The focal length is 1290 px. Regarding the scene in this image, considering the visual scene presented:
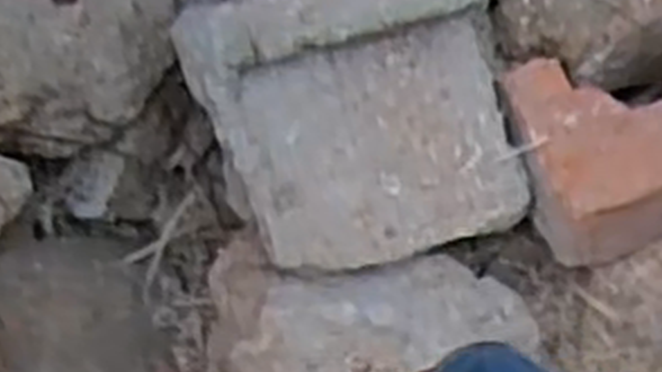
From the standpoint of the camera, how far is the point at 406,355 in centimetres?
38.8

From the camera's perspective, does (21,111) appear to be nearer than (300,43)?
No

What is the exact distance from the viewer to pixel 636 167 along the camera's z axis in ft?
1.21

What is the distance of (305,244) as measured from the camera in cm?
37.6

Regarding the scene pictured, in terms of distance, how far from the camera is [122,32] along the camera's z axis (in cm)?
40.2

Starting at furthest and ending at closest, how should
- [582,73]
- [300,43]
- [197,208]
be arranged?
[197,208] > [582,73] > [300,43]

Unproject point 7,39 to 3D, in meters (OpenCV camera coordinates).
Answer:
(-0.093, -0.042, 0.386)

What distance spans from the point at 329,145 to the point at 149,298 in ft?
0.33

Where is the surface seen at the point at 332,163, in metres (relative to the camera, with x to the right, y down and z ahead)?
(0.000, -0.006, 0.375)

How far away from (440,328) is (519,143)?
6.1 cm

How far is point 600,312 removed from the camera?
0.41 metres

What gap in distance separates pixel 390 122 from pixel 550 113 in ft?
0.16

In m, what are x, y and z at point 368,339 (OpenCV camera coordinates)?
(0.011, 0.046, 0.391)

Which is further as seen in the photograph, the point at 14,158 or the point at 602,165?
the point at 14,158

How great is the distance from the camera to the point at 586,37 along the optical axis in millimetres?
383

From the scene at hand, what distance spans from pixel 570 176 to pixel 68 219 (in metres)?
0.18

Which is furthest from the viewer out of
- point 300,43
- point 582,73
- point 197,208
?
point 197,208

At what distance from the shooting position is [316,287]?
0.40 meters

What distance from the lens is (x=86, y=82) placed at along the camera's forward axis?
40.3 cm

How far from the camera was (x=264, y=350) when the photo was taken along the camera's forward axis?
0.39 meters

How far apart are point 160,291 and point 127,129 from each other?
0.186ft

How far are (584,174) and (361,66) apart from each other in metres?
0.07
